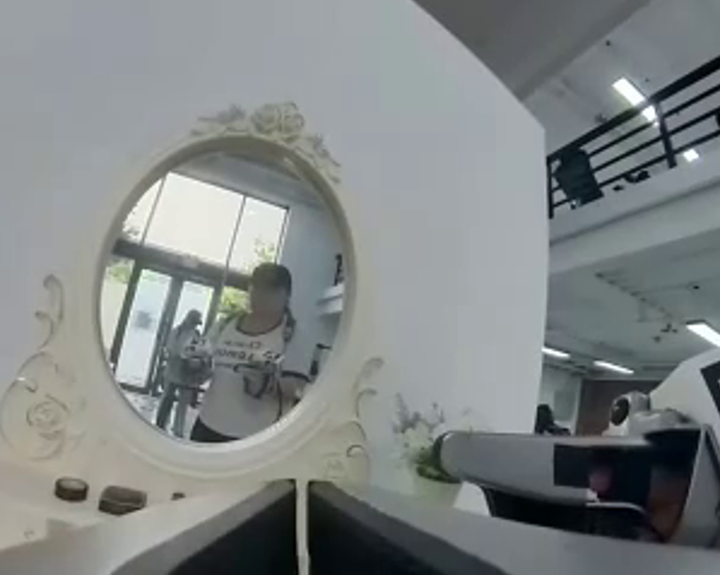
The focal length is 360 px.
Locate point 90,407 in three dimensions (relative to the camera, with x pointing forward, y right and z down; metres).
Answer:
(0.461, -0.422, 0.191)

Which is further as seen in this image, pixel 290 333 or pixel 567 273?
pixel 567 273

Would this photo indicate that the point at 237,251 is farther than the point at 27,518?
Yes

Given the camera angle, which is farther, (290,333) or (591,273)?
(591,273)

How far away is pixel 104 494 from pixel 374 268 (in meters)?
0.638

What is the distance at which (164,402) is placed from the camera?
21.41 inches

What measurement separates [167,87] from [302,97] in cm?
28.3

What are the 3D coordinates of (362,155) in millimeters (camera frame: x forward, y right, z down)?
(783, 10, -291)

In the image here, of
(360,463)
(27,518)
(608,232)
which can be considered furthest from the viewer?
(608,232)

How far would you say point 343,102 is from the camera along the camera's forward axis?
0.780m

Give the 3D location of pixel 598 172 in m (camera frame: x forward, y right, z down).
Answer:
(3.306, 2.367, -1.140)

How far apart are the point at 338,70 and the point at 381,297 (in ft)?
1.743

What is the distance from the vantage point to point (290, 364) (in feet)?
2.197

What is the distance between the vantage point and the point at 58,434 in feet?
1.407

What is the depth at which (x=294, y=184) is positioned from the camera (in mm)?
716

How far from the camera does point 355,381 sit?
687mm

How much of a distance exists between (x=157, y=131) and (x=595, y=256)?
3232 millimetres

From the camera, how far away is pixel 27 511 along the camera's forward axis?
1.040 feet

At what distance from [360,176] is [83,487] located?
2.560 feet

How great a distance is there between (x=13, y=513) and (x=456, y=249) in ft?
3.224

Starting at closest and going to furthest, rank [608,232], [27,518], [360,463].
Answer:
[27,518] → [360,463] → [608,232]

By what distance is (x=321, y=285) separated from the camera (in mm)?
729

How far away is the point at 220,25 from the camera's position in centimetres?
68.6
